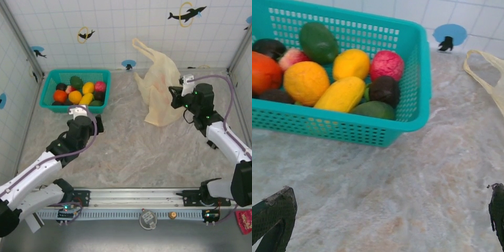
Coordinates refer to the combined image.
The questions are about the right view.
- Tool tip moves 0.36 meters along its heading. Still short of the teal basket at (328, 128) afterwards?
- No
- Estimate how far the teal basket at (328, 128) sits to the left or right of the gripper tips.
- Left 0.09 meters
